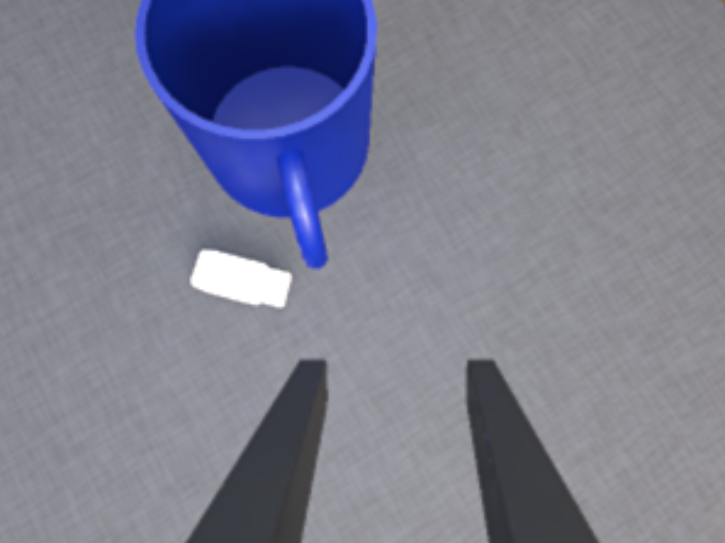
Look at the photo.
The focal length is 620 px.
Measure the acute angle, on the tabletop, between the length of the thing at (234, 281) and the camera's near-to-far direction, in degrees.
~80°.

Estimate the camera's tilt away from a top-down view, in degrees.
~9°.

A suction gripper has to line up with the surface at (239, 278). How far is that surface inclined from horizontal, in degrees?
~0°.

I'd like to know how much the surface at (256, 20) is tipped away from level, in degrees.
~90°.

